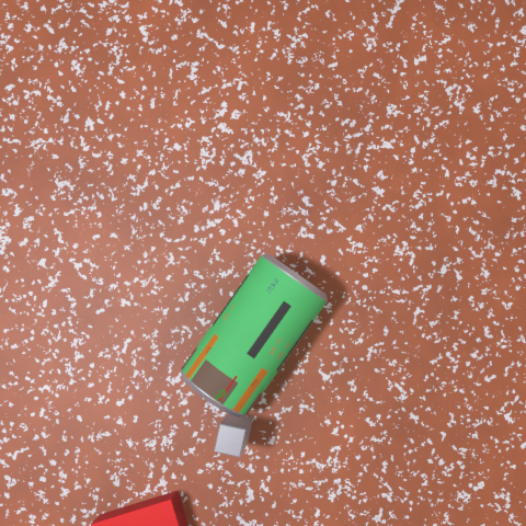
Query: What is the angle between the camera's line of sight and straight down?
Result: approximately 5°
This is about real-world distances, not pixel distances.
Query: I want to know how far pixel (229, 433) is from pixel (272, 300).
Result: approximately 11.0 centimeters
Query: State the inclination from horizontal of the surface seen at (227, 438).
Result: approximately 0°
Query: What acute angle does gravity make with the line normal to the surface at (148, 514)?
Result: approximately 0°
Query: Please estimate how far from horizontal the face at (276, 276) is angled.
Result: approximately 19°
